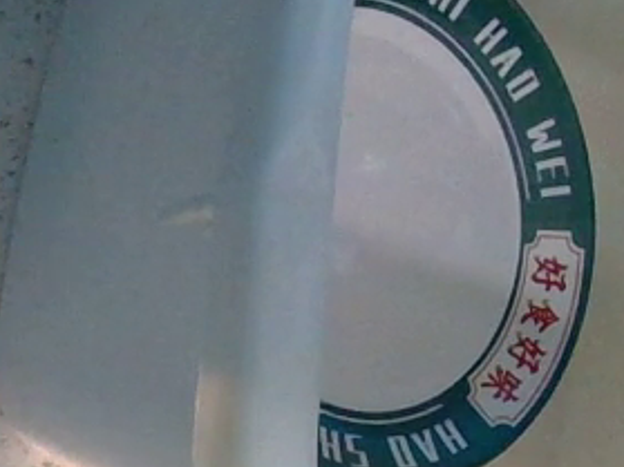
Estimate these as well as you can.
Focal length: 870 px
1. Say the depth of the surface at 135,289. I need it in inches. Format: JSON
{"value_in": 6.8}
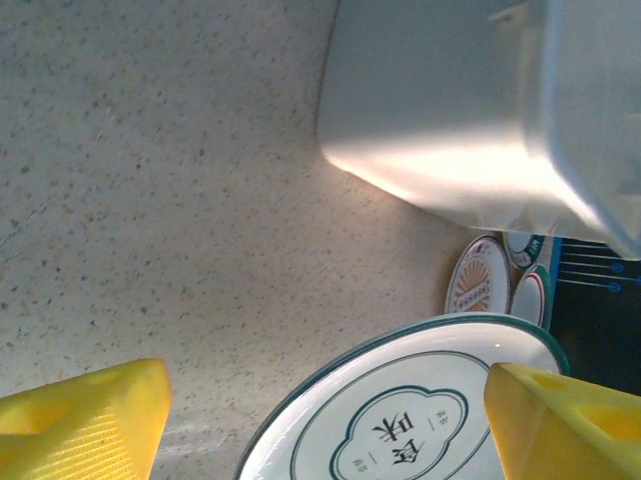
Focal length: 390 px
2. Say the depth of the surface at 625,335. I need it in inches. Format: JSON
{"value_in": 28.0}
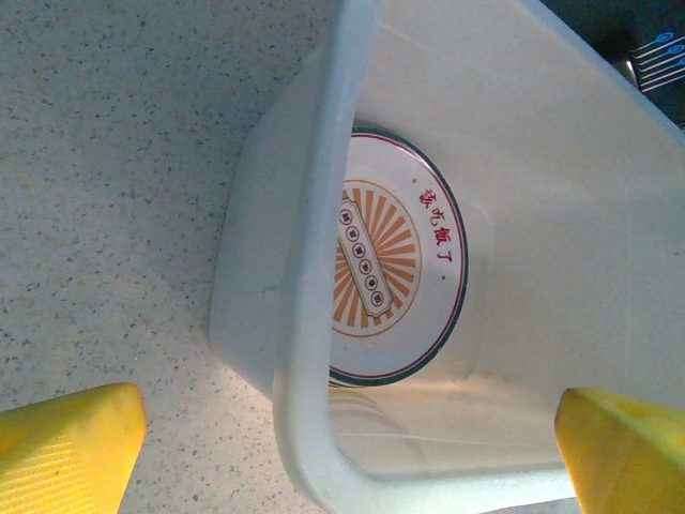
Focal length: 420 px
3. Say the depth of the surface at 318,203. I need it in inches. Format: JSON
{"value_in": 5.0}
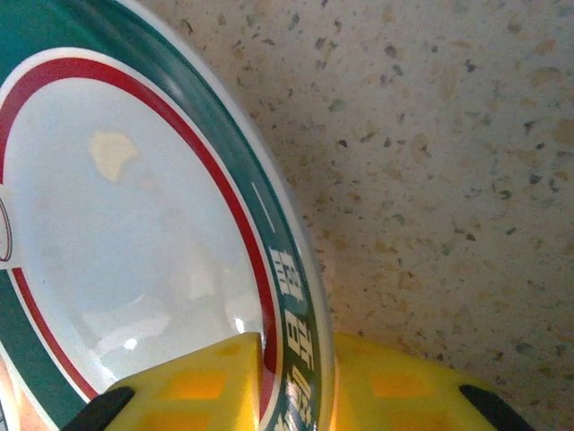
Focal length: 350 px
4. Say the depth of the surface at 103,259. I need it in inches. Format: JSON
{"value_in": 5.0}
